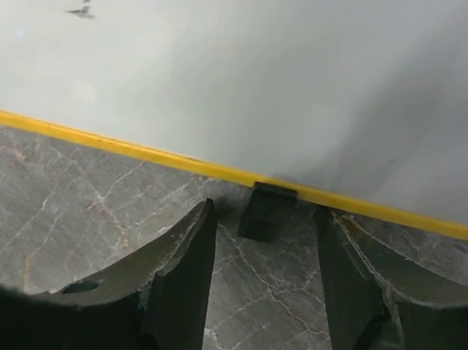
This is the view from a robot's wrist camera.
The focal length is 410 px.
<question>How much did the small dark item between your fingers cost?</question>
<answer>I can't tell its price from the photo.</answer>
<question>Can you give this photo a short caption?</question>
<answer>Gripper near a yellow-edged white panel</answer>
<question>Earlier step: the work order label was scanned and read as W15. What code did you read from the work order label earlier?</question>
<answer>The work order label read W15.</answer>
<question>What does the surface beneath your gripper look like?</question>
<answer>Grey, marbled and speckled</answer>
